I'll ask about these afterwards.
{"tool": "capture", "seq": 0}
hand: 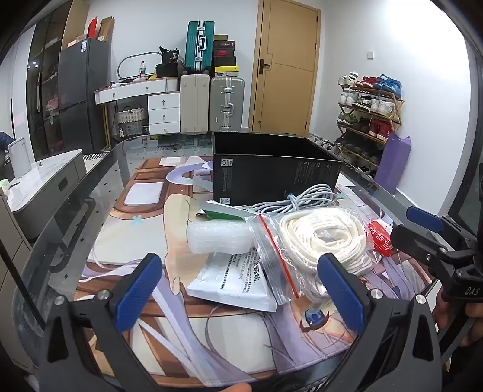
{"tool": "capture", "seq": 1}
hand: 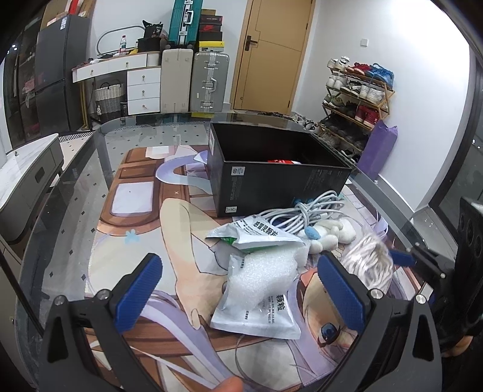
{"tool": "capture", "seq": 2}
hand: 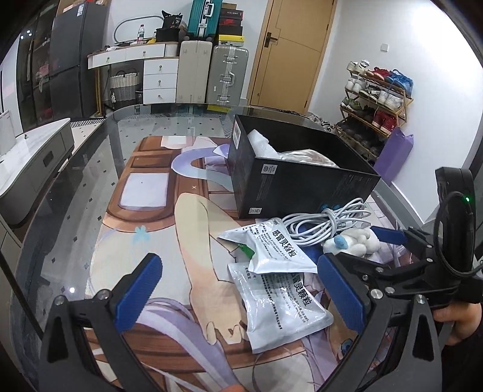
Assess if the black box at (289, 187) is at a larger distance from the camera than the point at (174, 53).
no

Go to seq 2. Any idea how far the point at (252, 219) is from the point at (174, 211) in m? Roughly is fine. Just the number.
0.08

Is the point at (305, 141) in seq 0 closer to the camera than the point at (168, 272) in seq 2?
no

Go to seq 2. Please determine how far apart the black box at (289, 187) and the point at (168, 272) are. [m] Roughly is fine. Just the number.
0.13

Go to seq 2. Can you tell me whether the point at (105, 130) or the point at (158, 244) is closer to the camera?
point at (158, 244)

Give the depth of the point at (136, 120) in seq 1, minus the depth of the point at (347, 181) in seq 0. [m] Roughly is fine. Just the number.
0.12

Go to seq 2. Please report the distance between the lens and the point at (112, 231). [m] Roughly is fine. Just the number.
0.15

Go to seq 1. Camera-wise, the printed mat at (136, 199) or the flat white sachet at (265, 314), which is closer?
flat white sachet

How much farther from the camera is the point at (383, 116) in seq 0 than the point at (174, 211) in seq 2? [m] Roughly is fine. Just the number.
0.85

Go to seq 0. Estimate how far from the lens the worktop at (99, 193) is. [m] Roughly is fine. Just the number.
0.26

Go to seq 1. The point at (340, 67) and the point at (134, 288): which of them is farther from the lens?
point at (340, 67)

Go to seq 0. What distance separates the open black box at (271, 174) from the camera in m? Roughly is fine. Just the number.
0.22

